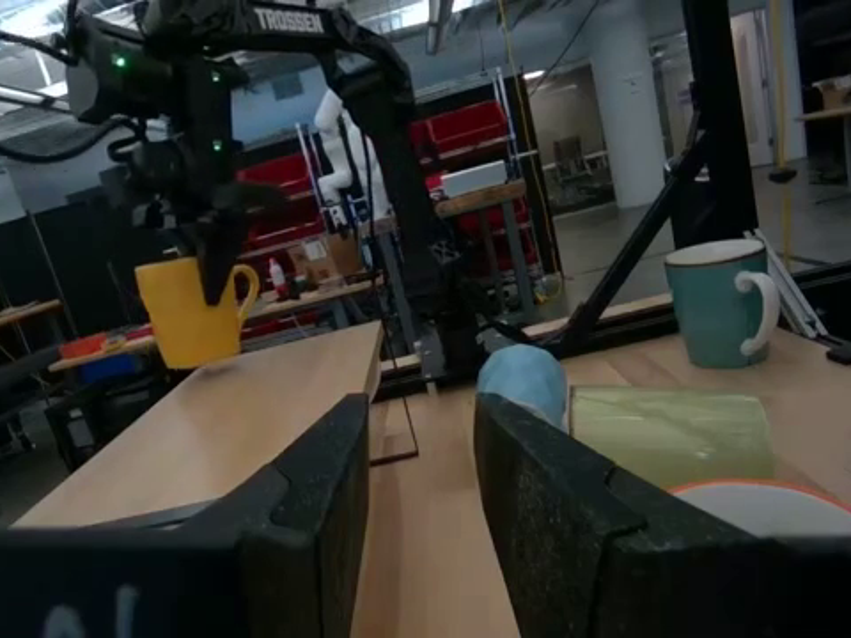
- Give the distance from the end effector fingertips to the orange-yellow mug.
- 446 millimetres
